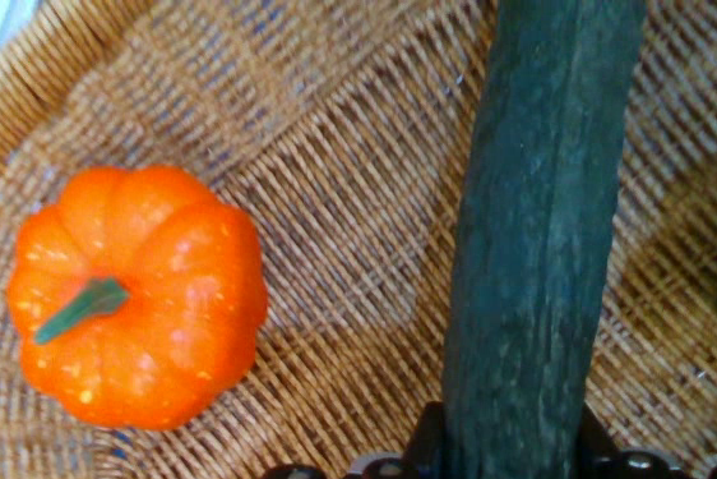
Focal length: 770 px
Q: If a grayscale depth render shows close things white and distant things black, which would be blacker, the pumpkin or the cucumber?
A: The pumpkin
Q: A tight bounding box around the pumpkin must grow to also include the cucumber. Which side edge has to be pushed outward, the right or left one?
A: Right
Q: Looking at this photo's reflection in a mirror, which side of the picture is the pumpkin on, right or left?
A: Right
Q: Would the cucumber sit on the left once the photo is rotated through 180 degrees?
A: Yes
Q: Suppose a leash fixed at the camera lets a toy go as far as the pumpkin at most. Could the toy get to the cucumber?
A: Yes
